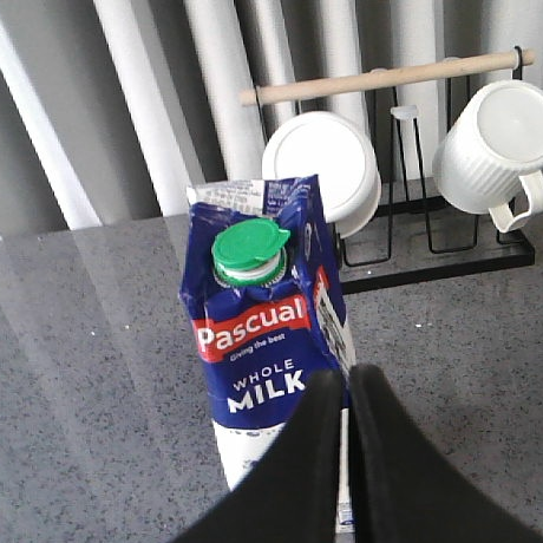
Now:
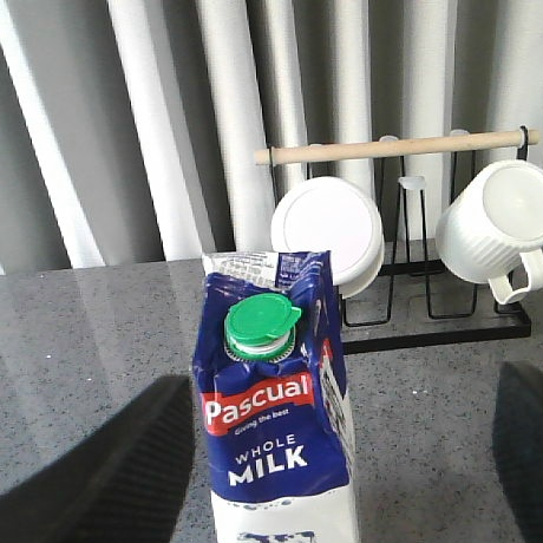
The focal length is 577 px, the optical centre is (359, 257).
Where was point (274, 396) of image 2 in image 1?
[268, 321]
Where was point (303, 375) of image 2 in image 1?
[297, 298]
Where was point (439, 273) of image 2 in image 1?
[439, 209]
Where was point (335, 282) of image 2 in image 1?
[330, 218]
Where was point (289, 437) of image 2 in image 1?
[287, 362]
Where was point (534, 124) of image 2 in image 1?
[529, 46]
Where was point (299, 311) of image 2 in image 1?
[287, 232]
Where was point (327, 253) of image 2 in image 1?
[315, 177]
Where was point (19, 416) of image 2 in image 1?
[25, 371]
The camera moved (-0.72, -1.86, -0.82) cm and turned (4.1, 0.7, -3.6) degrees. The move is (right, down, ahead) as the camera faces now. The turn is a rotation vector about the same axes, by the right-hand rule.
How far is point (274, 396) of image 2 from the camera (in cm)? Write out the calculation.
Same point in image 1: (268, 321)
Lens distortion: small
Corrected for the turn = (268, 321) rotated by (-4.1, -0.7, 3.6) degrees = (255, 357)
Shift in y = 357 − 396 = -39 px
Pixels from centre = 357 − 257 = 100 px
Depth = (focal length × move down − pixels from centre × move ahead) ÷ shift = (577 × (-1.86) − 100 × (-0.82)) ÷ (-39) = (-1073.22 − (-82)) ÷ (-39) = -991.22 ÷ (-39) = 25.4 cm
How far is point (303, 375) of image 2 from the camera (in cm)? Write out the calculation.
Same point in image 1: (297, 298)
Lens distortion: small
Corrected for the turn = (297, 298) rotated by (-4.1, -0.7, 3.6) degrees = (286, 336)
Shift in y = 336 − 375 = -39 px
Pixels from centre = 336 − 257 = 79 px
Depth = (focal length × move down − pixels from centre × move ahead) ÷ shift = (577 × (-1.86) − 79 × (-0.82)) ÷ (-39) = (-1073.22 − (-64.78)) ÷ (-39) = -1008.44 ÷ (-39) = 25.9 cm
